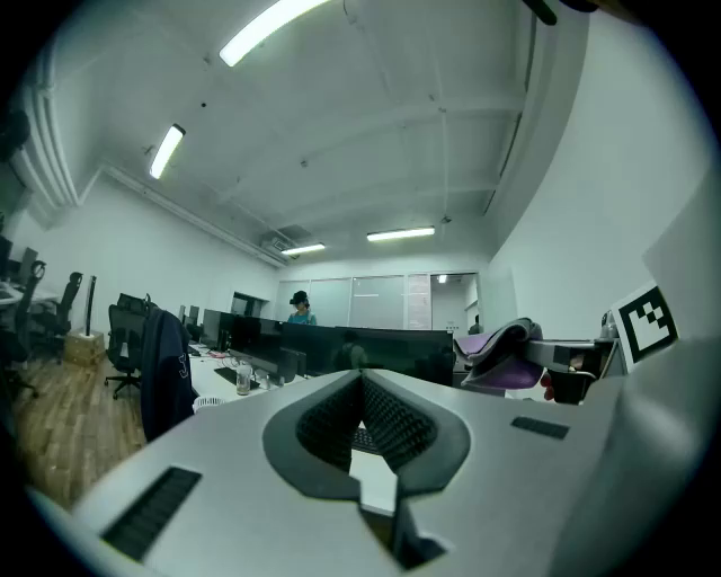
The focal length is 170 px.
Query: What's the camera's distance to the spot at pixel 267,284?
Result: about 490.6cm
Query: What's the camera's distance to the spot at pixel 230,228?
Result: about 347.6cm
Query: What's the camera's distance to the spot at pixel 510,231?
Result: about 223.3cm
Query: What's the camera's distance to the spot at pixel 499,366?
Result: about 16.1cm
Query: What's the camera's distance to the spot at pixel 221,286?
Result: about 350.2cm
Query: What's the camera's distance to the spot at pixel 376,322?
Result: about 368.0cm
